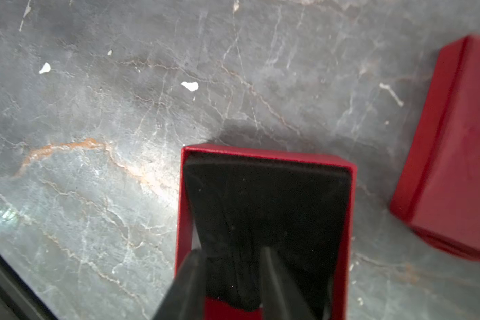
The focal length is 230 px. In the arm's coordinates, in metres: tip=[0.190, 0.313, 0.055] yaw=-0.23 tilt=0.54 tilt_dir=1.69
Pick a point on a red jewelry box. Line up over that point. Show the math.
Red jewelry box: at (479, 197)
Spot straight below the gripper: (239, 242)
Gap right in the picture ≈ 0.104 m
Gap up in the picture ≈ 0.025 m
Picture right, in the arm's axes = (cos(yaw), sin(yaw)) = (cos(-0.23), sin(-0.23)) = (0.974, -0.228)
Picture up, in the arm's axes = (-sin(yaw), cos(yaw)) = (0.228, 0.974)
Move = gap right × picture right + gap up × picture up = 0.104 × (0.974, -0.228) + 0.025 × (0.228, 0.974) = (0.107, 0.001) m
New position = tip + move = (0.190, 0.313) + (0.107, 0.001) = (0.297, 0.314) m
Distance to move = √(0.107² + 0.001²) = 0.107 m
Already lined up (within 0.02 m)? 0.107 ≥ 0.02, so no
